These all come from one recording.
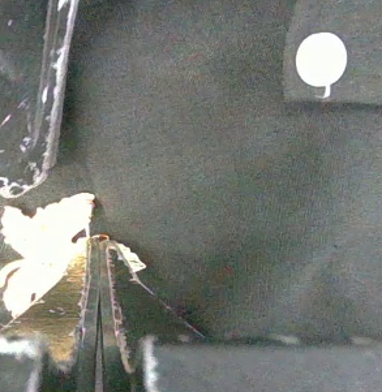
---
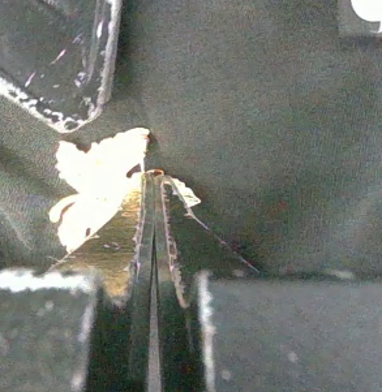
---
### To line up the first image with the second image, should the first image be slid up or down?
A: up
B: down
A

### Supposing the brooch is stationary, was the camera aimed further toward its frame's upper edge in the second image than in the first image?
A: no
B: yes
A

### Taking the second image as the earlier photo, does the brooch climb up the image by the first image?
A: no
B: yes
A

